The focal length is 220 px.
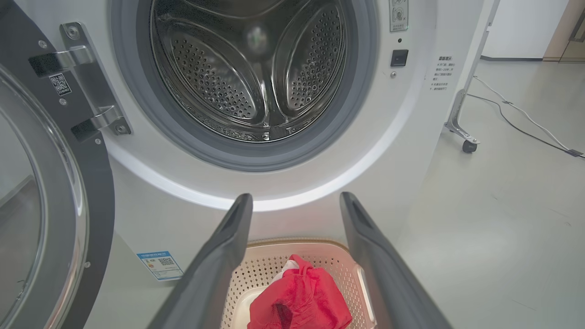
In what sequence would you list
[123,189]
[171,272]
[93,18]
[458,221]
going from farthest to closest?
[458,221] > [171,272] > [123,189] > [93,18]

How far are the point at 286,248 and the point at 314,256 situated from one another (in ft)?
0.149

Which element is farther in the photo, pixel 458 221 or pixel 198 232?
pixel 458 221

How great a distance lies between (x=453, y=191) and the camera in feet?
2.421

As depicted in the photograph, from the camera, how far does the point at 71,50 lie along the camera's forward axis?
0.690 ft

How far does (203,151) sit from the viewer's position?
317mm

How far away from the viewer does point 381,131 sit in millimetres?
323

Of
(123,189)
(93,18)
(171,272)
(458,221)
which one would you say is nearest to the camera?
(93,18)

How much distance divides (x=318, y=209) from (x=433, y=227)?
1.456 ft

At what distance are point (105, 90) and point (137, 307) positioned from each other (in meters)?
0.436

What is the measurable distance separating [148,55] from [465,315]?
2.226ft

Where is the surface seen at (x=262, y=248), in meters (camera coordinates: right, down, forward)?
(-0.050, 0.117, 0.355)

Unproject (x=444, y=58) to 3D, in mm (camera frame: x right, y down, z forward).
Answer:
(184, -142, 266)

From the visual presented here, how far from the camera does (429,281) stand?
47.1 cm

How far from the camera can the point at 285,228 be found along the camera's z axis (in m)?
0.346

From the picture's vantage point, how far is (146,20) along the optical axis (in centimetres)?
23.7

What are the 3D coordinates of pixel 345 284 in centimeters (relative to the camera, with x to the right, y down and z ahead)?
(7.7, 16.4, 32.9)

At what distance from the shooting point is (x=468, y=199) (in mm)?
717

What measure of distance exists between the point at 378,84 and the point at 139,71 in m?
0.288

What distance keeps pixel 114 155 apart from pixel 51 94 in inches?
4.17

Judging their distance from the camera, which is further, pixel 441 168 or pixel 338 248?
pixel 441 168

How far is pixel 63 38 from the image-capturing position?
0.217 m

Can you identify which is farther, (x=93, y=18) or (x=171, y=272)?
(x=171, y=272)
